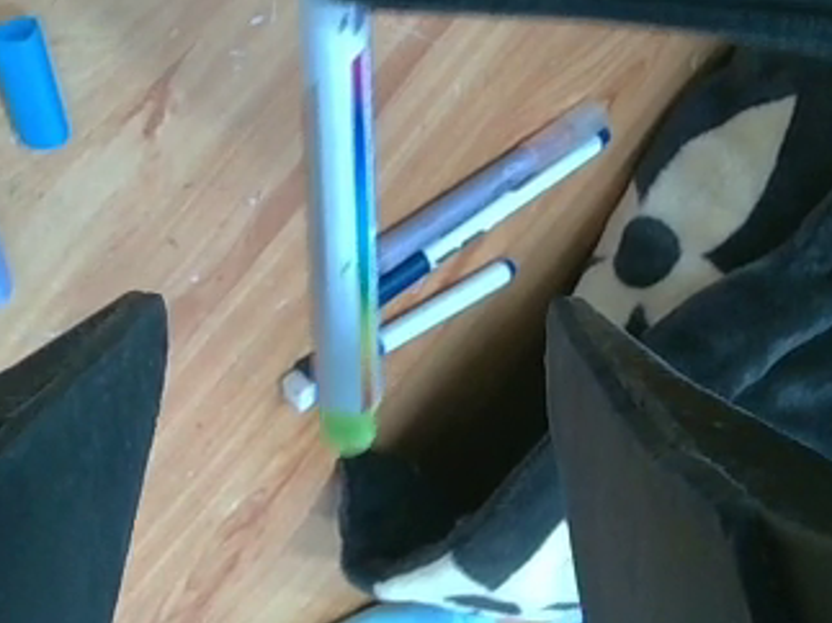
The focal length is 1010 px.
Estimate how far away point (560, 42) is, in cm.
37.5
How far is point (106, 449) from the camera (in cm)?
11.6
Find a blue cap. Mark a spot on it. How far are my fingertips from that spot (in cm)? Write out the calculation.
Where the fingertips would meet: pixel (350, 316), depth ≈ 14.9 cm
Blue cap: pixel (16, 47), depth ≈ 22.6 cm
Ahead = object depth - fingertip depth = 22.6 - 14.9 = 7.7 cm
Right of the fingertips ≈ -7.9 cm
Down from the fingertips ≈ -5.0 cm
Distance = √(ahead² + right² + down²) = √(7.7² + (-7.9)² + (-5.0)²) = 12.1 cm
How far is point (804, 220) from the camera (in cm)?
36.8
